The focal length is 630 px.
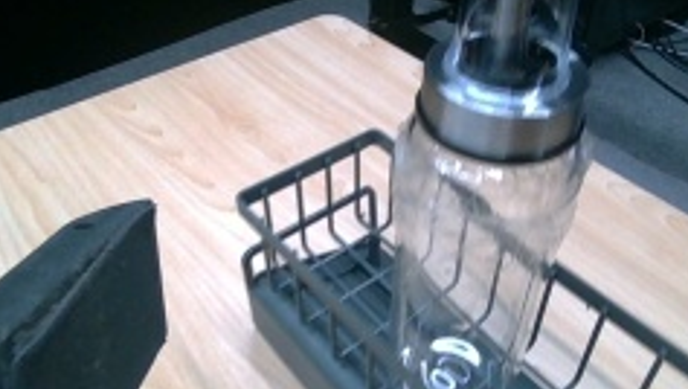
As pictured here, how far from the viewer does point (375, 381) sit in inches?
11.71

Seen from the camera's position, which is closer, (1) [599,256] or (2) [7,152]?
(1) [599,256]

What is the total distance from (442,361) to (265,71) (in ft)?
1.33

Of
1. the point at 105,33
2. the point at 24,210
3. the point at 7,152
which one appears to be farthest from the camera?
the point at 105,33

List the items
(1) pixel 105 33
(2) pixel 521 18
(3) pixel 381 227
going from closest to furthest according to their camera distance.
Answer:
(2) pixel 521 18, (3) pixel 381 227, (1) pixel 105 33

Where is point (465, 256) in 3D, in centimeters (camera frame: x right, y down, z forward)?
(4.1, 2.1, 21.3)

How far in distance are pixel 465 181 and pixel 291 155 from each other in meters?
0.32

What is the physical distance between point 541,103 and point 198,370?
0.26 meters

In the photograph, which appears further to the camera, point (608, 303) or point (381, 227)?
point (381, 227)

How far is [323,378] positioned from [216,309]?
0.10m

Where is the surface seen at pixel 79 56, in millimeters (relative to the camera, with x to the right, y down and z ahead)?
(-700, -367, 1693)

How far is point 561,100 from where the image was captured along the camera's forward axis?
18.3 cm

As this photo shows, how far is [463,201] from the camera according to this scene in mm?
198

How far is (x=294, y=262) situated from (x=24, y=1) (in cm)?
156.9

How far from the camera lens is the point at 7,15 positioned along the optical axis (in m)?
1.55

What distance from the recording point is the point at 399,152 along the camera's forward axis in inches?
8.36

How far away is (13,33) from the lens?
62.34 inches

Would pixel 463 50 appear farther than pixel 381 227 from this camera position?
No

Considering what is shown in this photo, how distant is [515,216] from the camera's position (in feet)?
0.66

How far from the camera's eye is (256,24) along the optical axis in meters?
1.95

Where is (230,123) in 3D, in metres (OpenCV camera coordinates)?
(-0.094, -0.060, 0.533)

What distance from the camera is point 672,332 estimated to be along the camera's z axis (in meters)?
0.37

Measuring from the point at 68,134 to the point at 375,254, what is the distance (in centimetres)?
29.5
